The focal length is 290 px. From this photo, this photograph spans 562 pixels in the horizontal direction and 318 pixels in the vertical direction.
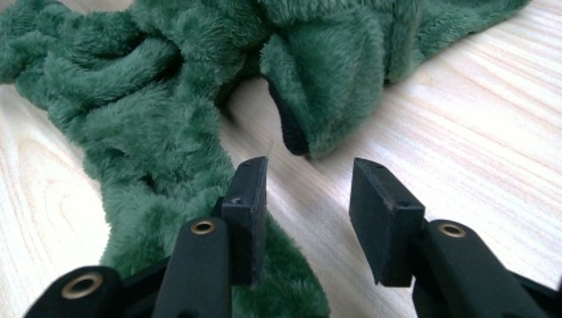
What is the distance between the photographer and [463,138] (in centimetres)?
13.0

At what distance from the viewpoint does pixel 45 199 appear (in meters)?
0.141

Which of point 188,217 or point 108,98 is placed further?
point 108,98

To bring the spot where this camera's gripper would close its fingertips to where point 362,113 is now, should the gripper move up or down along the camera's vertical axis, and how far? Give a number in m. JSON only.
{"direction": "up", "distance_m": 0.025}

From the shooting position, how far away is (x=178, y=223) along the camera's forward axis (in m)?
0.094

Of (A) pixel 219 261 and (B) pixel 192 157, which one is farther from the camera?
(B) pixel 192 157

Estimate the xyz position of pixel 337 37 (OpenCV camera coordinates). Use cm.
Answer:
(2.0, -4.3, 10.3)

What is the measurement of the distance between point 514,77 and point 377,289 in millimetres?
124

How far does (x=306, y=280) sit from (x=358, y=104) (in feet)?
0.222

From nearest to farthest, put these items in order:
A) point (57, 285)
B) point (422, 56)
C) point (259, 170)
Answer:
point (57, 285) < point (259, 170) < point (422, 56)

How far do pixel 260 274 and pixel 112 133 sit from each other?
0.283 ft

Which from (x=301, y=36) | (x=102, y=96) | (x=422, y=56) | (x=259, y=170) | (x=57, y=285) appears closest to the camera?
(x=57, y=285)

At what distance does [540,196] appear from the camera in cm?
11.5

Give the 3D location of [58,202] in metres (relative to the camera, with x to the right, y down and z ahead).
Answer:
(-0.108, 0.021, 0.139)

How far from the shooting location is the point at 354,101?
111 mm

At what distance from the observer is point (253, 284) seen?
71 millimetres

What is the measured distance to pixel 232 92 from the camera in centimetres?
15.8

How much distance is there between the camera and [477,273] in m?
0.053

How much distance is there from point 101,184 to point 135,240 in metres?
0.042

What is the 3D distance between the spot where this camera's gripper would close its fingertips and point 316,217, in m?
0.022

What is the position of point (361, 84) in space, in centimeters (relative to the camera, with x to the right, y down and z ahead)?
(3.1, -2.9, 11.0)

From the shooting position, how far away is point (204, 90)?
0.122 metres

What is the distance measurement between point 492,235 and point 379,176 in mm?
66

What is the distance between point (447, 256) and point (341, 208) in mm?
66

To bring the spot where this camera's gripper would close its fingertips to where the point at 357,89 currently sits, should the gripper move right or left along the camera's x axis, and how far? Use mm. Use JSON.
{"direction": "right", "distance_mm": 20}

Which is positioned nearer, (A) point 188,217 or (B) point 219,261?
(B) point 219,261

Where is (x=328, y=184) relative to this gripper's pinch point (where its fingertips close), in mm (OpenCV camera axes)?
(12, 5, 15)
